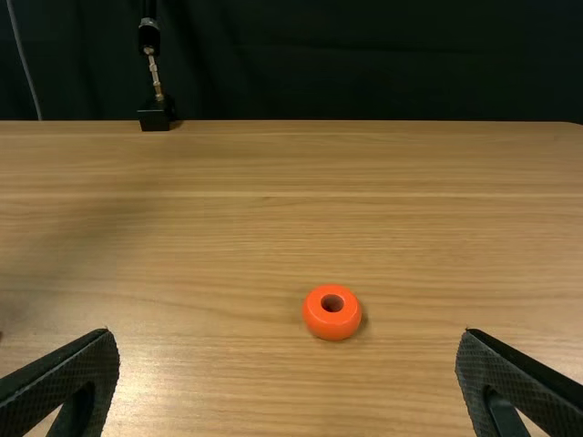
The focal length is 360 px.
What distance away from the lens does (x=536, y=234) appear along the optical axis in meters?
0.353

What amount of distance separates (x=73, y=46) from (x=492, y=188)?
0.746 metres

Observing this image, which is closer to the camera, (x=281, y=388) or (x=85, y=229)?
(x=281, y=388)

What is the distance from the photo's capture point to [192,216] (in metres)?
0.384

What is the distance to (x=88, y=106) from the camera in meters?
0.721

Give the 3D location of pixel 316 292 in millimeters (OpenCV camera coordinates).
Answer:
(23, 55, 270)

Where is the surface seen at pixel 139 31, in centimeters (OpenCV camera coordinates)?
(-22.3, -28.9, 53.5)

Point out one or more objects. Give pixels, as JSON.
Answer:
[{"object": "orange ring", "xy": [332, 312]}]

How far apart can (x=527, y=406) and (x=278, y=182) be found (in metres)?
0.383

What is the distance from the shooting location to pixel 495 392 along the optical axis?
0.257 ft

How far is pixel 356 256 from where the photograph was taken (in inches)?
13.02

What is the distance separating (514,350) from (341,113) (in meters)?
0.666

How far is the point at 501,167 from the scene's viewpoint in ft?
1.518

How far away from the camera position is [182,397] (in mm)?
226

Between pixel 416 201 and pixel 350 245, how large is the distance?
0.375ft

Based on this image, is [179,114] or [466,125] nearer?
[466,125]

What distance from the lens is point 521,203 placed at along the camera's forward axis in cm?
39.6

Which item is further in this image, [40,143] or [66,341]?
[40,143]
